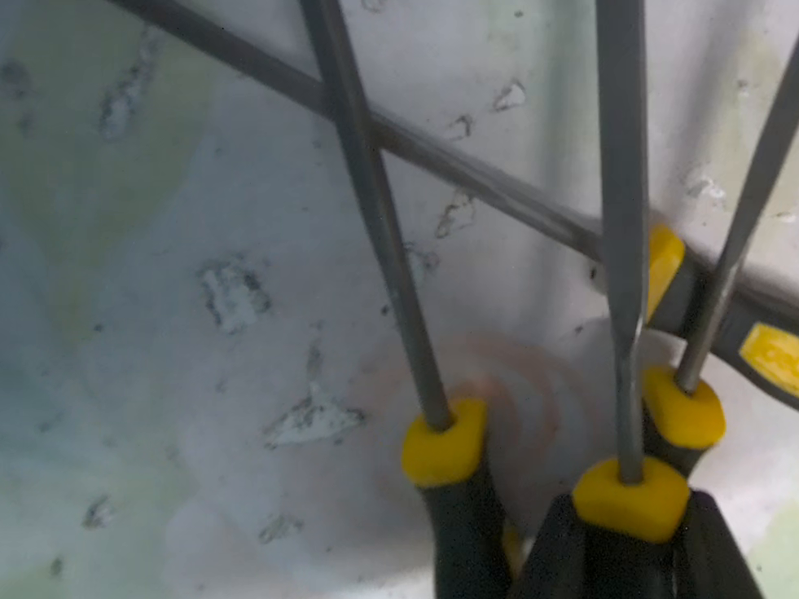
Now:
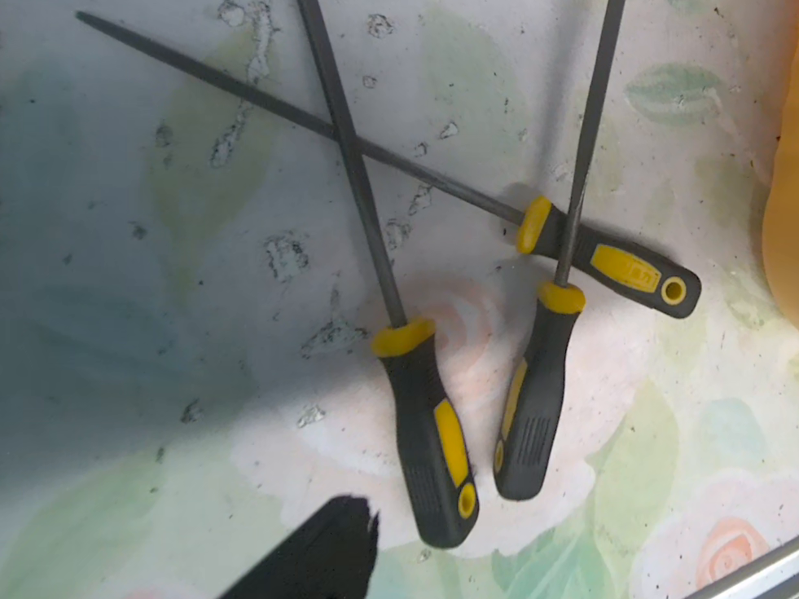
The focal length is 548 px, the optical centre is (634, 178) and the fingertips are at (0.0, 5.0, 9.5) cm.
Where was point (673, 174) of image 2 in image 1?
out of view
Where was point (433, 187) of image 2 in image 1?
[480, 198]
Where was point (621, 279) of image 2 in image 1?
[786, 384]
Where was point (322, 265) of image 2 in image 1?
[293, 310]
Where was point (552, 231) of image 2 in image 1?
[683, 295]
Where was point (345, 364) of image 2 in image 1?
[332, 459]
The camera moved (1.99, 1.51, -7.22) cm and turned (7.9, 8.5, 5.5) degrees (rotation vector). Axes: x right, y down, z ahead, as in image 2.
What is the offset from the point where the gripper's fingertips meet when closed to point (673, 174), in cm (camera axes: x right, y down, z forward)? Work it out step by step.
Match in image 1: out of view, so can't triangulate
Depth by eye ~ 18.2 cm
Right of the camera = (x - centre x) * depth / focal length = (673 - 634) * 18.2 / 548 = 1.3 cm
Down from the camera = (y - centre y) * depth / focal length = (174 - 178) * 18.2 / 548 = -0.1 cm
From the fingertips = (right, down, depth) - fingertips = (1.3, -0.1, 18.2) - (0.0, 5.0, 9.5) = (1.3, -5.1, 8.7) cm
Would closing now pinch that exact spot? no
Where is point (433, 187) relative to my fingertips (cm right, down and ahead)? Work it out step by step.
Match in image 1: (480, 198)
Lens distortion: small
Corrected for the turn = (480, 198) rotated by (-7.9, -8.5, -5.5) degrees = (391, 298)
Disparity in y = 298 - 187 = 111 px
Pixels from centre = 298 - 178 = 120 px
Depth = (focal length * move down - pixels from centre * move ahead) / disparity = (548 * 1.51 - 120 * (-7.22)) / 111 = (827.48 - (-866.4)) / 111 = 1693.88 / 111 = 15.3 cm
Right of the camera = (x - centre x) * depth / focal length = (433 - 634) * 15.3 / 548 = -5.6 cm
Down from the camera = (y - centre y) * depth / focal length = (187 - 178) * 15.3 / 548 = 0.3 cm
From the fingertips = (right, down, depth) - fingertips = (-5.6, 0.3, 15.3) - (0.0, 5.0, 9.5) = (-5.6, -4.7, 5.8) cm
Would closing now pinch that exact spot? no
